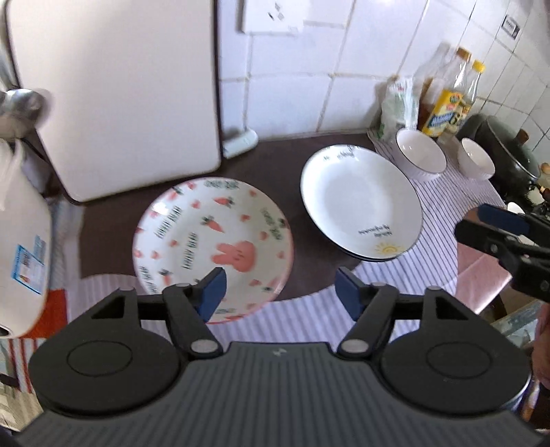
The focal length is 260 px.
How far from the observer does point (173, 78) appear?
255 mm

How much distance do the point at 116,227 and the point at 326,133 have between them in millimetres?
404

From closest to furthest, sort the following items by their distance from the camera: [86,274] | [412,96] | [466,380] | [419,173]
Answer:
[466,380], [86,274], [419,173], [412,96]

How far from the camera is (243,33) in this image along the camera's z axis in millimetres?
274

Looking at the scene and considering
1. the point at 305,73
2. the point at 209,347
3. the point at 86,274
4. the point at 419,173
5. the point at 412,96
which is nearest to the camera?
the point at 209,347

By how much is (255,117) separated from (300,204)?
0.165 m

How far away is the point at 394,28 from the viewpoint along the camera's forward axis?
31.3cm

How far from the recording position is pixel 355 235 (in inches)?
13.13

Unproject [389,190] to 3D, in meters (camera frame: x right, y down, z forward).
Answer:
(0.179, -0.038, 0.385)

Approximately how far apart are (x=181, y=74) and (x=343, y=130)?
0.349 metres

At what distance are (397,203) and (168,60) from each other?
375 mm

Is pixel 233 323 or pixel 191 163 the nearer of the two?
pixel 233 323

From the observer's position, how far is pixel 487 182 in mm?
501

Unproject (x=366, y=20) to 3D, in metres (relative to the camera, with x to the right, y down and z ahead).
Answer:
(0.137, -0.297, 0.294)

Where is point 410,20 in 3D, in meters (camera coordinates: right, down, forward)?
(0.226, -0.329, 0.299)

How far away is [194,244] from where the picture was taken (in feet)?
1.033

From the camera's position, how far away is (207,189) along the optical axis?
0.342 m

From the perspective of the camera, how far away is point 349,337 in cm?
6.4

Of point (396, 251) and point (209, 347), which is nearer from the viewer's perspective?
point (209, 347)

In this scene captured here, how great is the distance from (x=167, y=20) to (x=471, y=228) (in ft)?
1.115

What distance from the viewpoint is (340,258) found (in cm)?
33.9

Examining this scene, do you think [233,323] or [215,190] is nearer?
[233,323]

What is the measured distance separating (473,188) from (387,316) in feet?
1.933
